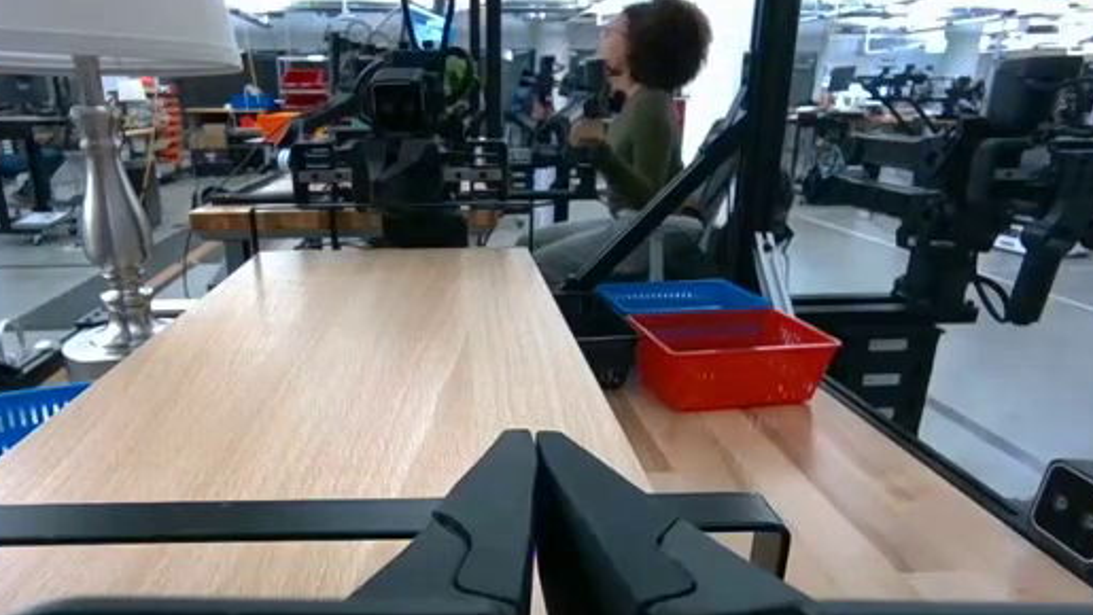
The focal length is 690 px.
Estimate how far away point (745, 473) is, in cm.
49.6
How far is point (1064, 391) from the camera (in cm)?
289.4
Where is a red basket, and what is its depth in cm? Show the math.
Position in the image: (724, 359)
Endpoints: (639, 364), (832, 355)
Apparent span = √((832 - 639)² + (364 - 355)²) = 193 px
Physical span ≈ 16.0 cm
Depth = focal length · physical span / apparent span = 690 · 16.0 / 193 = 57.2 cm
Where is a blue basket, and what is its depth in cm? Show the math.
Position in the image: (663, 295)
Endpoints: (608, 300), (752, 293)
Apparent span = √((752 - 608)² + (300 - 293)²) = 144 px
Physical span ≈ 15.1 cm
Depth = focal length · physical span / apparent span = 690 · 15.1 / 144 = 72.4 cm
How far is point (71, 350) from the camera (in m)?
0.638
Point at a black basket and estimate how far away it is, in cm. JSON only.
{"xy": [601, 331], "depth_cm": 70.4}
